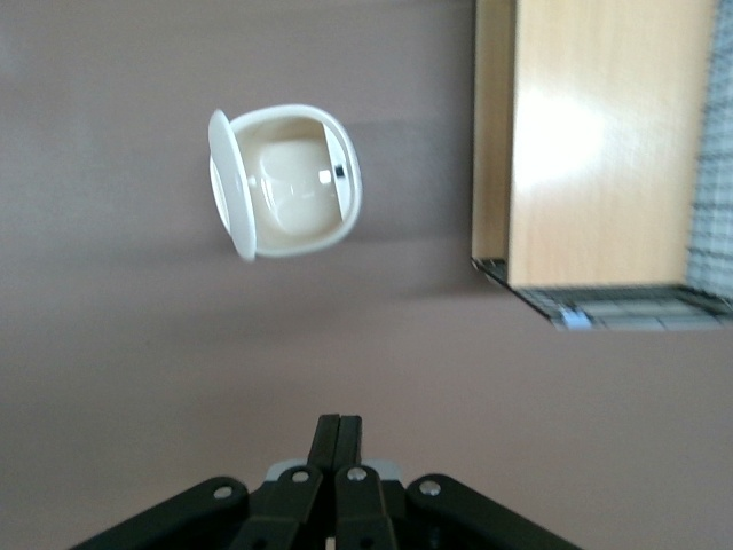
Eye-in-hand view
How far apart, point to point, are pixel (50, 273) and the wooden box @ (596, 138)?
25 inches
Estimate the distance from the camera to the wooden box @ (596, 138).
14 inches
is pixel (371, 104) behind pixel (643, 152) depth-wise
(yes/no)
yes
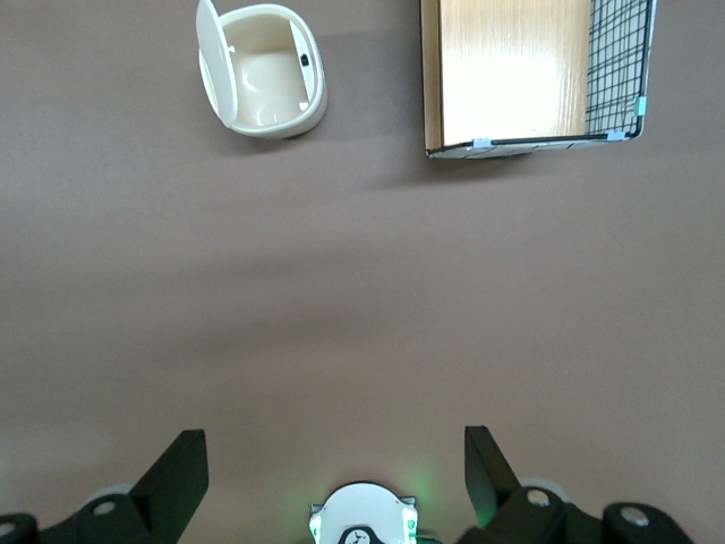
How far apart, point to point, are the bin @ (264, 69) and pixel (617, 389)?
29 inches
Estimate the distance from the camera to the bin @ (264, 69).
24 inches
